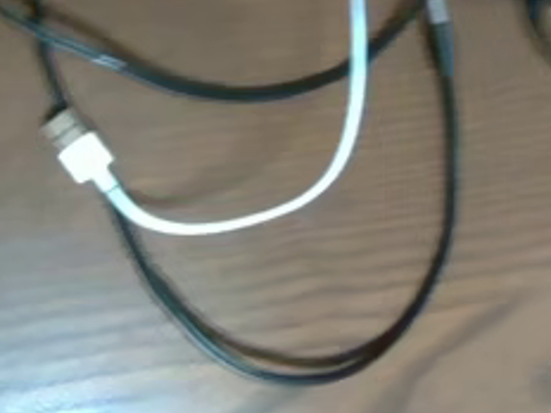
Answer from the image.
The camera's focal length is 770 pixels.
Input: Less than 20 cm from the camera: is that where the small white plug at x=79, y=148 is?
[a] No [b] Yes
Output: [a] No
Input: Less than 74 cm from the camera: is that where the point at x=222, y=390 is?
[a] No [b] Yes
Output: [b] Yes
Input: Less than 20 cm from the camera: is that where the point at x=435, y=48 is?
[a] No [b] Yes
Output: [a] No
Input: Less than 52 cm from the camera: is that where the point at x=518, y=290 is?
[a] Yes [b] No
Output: [a] Yes
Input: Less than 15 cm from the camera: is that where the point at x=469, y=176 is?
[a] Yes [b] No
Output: [b] No
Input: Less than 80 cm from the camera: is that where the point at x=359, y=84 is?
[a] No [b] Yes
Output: [b] Yes
